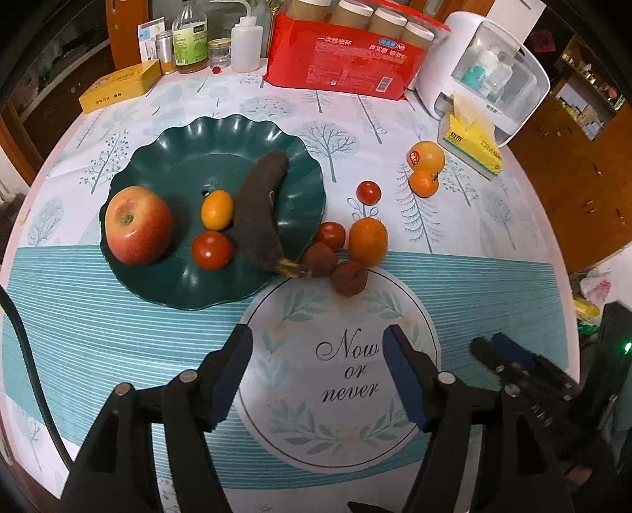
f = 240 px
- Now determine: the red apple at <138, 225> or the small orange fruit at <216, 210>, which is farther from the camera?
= small orange fruit
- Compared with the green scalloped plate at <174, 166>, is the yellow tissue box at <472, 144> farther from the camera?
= Yes.
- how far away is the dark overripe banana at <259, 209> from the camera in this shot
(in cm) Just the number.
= 19.9
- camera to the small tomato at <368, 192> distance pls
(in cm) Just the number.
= 25.3
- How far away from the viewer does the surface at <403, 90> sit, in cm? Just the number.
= 38.2
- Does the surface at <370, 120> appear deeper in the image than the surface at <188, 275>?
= Yes.
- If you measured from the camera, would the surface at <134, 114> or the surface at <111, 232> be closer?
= surface at <111, 232>
